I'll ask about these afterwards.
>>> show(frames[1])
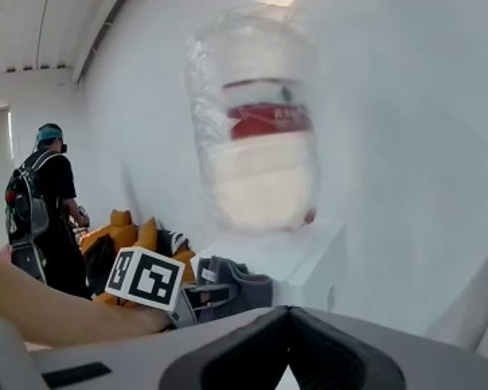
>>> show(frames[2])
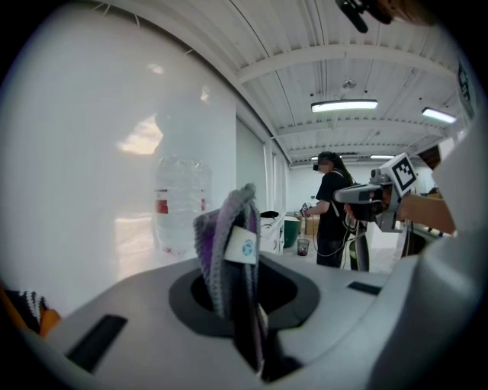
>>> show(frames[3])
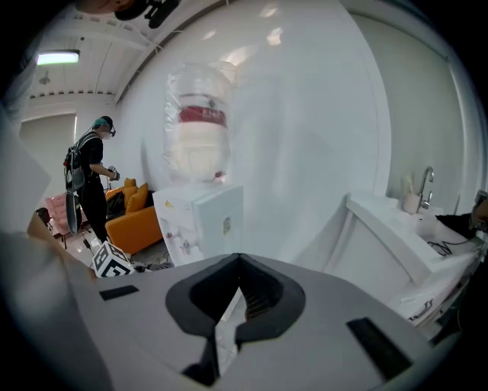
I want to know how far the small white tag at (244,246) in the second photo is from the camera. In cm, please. Around 7.1 centimetres.
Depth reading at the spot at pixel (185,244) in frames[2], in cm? Around 44.0 centimetres.
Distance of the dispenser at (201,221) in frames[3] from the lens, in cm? Around 30.2 centimetres.
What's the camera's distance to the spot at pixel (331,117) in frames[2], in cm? Around 185.9 centimetres.
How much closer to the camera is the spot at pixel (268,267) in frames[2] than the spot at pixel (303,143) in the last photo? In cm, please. 42.1 centimetres.
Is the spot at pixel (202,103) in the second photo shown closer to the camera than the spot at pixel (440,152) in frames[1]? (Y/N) N.
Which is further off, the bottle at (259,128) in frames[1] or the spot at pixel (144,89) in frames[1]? The spot at pixel (144,89) in frames[1].
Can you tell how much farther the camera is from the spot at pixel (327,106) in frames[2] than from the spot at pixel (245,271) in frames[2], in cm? Around 116.9 centimetres.
